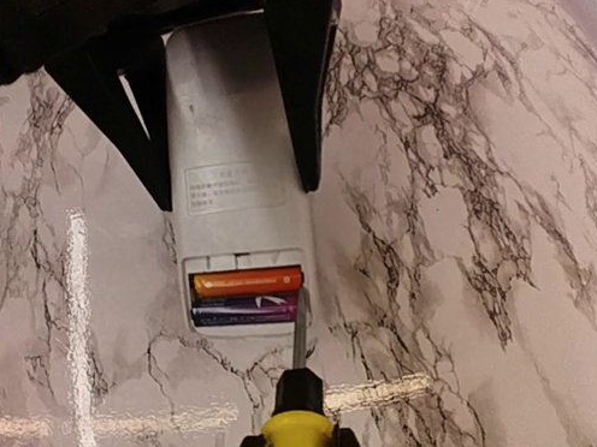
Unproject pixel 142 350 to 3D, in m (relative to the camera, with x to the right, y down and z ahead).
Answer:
(-0.094, 0.076, 0.229)

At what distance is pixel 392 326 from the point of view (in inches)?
9.94

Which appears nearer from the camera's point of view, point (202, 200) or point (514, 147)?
point (202, 200)

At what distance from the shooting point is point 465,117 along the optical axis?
1.096ft

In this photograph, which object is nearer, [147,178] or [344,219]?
[147,178]

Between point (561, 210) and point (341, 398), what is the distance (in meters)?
0.243

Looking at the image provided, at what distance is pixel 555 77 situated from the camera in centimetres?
38.3

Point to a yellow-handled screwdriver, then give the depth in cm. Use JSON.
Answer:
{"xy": [295, 436], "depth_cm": 8.5}

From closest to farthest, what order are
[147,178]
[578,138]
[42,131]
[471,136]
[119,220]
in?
[147,178] → [119,220] → [42,131] → [471,136] → [578,138]

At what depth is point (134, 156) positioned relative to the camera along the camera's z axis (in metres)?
0.145

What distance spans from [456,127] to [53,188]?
322 millimetres

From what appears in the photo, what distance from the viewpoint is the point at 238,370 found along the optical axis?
0.759ft

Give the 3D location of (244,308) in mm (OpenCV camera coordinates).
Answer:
(-21, 33, 158)

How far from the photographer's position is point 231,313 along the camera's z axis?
15.8 cm

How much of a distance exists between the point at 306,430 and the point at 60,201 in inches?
10.00

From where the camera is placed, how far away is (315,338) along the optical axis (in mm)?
244

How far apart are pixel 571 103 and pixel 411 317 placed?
1.026ft

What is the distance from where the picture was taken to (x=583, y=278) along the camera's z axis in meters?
0.283
